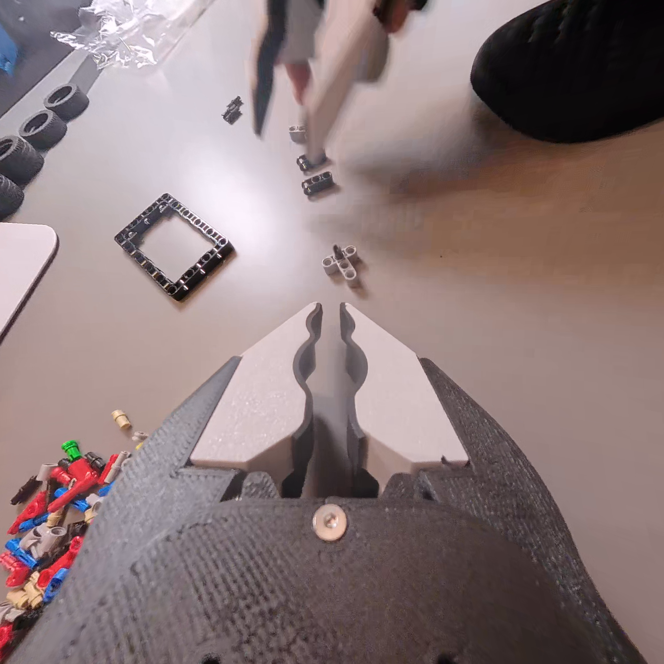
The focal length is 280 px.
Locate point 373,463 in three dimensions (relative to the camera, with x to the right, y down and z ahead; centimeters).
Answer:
(1.1, 3.3, 7.1)

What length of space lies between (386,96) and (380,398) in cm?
26.5

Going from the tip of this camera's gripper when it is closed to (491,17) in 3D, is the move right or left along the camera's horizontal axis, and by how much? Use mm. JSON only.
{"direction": "right", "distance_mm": 139}

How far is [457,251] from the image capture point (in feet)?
0.555

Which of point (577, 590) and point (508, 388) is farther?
point (508, 388)

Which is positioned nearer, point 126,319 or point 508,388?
point 508,388

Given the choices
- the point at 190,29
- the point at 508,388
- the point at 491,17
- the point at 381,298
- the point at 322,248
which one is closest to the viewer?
the point at 508,388

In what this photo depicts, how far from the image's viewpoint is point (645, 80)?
0.164 metres

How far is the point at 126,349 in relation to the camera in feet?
0.616

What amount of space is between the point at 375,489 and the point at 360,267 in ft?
0.409

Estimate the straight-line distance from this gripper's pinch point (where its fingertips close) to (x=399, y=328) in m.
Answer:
0.041

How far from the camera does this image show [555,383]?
0.441ft

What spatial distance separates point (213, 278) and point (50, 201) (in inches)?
8.53

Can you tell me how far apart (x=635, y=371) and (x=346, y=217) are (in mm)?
176

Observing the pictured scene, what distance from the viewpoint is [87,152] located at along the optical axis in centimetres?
28.6

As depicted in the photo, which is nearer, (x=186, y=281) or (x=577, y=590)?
(x=577, y=590)

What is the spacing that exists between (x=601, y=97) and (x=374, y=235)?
15.5 cm

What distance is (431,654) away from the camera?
0.037m

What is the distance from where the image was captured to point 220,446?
67mm

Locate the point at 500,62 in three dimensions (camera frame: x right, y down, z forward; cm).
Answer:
(11.8, -19.0, 19.6)

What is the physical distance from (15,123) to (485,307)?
558 millimetres

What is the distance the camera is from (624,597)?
0.105 m

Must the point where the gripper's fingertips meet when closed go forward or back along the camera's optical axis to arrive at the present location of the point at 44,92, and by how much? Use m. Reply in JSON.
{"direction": "forward", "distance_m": 0.203}

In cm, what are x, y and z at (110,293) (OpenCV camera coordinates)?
(-16.6, -2.9, 20.9)

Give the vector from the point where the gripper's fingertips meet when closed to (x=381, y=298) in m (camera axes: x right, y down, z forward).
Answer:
(0.030, -0.005, 0.015)

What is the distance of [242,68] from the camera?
0.950 ft

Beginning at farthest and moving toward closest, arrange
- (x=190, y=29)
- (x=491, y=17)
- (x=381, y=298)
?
(x=190, y=29), (x=491, y=17), (x=381, y=298)
